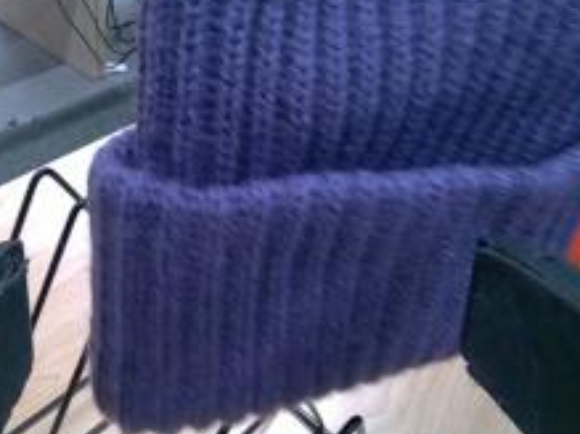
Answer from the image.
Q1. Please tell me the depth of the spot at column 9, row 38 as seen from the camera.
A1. Roughly 1.73 m.

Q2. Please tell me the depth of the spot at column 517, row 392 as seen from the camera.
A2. Roughly 0.09 m.

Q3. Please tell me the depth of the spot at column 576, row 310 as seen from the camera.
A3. Roughly 0.08 m.

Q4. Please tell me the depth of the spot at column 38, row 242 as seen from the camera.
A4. Roughly 0.42 m.

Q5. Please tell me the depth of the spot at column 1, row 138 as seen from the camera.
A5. Roughly 1.37 m.

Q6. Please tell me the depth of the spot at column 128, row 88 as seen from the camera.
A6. Roughly 1.67 m.

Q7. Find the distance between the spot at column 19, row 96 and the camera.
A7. It's roughly 1.51 m from the lens.

